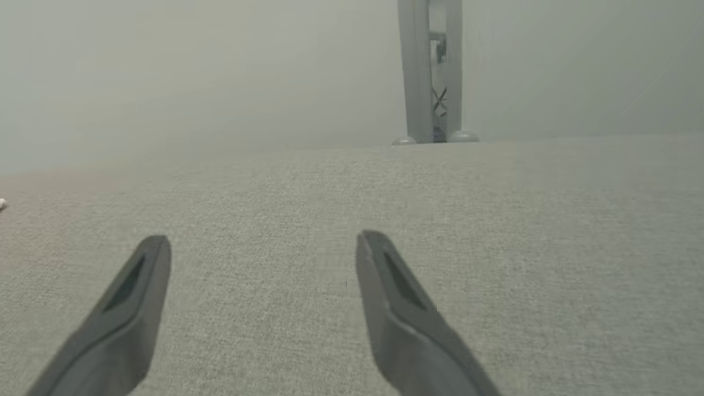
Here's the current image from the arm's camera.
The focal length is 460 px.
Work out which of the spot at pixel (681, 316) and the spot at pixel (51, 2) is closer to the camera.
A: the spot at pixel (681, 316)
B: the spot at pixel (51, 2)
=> A
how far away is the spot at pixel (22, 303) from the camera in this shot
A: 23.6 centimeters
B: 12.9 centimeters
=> A
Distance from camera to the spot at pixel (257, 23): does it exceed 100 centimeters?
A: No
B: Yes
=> A
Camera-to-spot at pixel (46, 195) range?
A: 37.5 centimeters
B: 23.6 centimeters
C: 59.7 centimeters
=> A
